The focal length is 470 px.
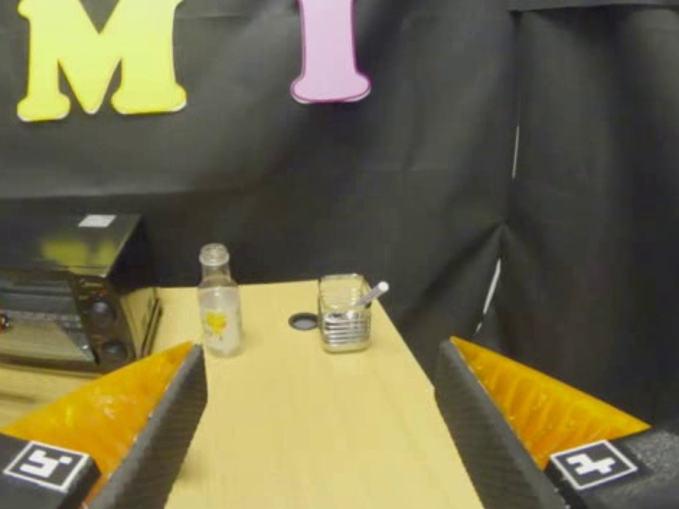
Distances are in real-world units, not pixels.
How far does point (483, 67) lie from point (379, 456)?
2.783ft

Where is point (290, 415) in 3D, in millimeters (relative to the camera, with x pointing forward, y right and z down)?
(558, -58, 236)

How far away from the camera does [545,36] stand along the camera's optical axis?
754 mm

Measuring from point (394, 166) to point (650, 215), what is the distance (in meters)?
0.53

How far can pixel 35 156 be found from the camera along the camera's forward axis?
77.1 centimetres

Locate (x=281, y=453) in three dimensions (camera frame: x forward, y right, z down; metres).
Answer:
(0.495, -0.062, 0.267)

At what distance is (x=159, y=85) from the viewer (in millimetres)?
781

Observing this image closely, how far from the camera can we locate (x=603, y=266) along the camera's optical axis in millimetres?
751

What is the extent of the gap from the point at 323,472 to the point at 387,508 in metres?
0.09

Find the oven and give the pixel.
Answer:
(65, 291)

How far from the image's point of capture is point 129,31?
718 millimetres

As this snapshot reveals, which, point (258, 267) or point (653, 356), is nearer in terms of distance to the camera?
point (653, 356)

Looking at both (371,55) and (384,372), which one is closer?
(384,372)

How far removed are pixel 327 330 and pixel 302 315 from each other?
0.367 ft

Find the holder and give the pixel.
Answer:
(342, 315)

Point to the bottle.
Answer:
[216, 320]

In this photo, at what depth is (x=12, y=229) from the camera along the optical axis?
0.61 m

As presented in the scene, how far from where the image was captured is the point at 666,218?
590 millimetres

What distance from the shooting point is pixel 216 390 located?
599mm
